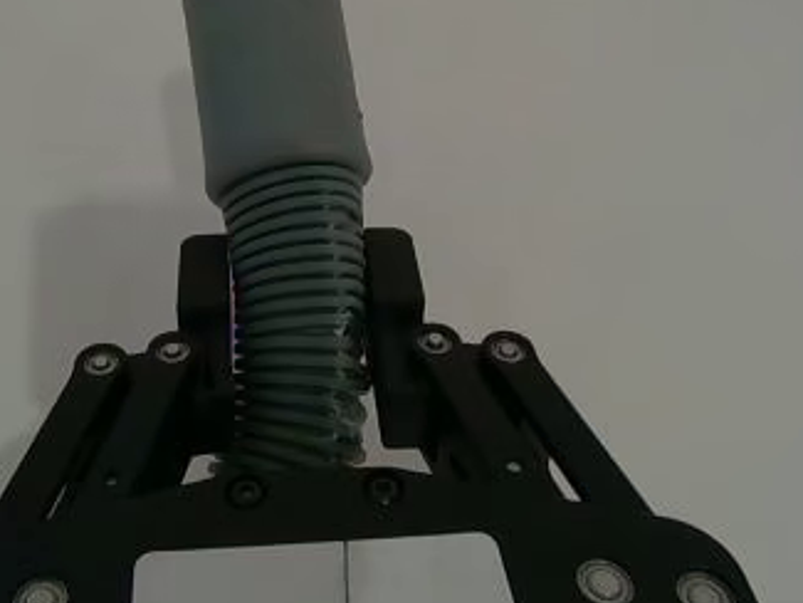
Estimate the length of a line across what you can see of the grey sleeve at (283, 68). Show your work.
Actual size ≈ 2.9 cm
Endpoints: (194, 83), (350, 58)
Size in the image = √((350 − 194)² + (83 − 58)²) = 158 px
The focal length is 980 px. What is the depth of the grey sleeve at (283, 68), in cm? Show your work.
Distance from the camera = focal length × actual size / size in the image = 980 × 2.9 / 158 = 18.0 cm
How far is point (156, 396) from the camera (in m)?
0.14
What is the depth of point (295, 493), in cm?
11.8
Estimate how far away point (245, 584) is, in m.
0.11
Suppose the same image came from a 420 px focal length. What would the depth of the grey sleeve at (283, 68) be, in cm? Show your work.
Distance from the camera = focal length × actual size / size in the image = 420 × 2.9 / 158 = 7.7 cm
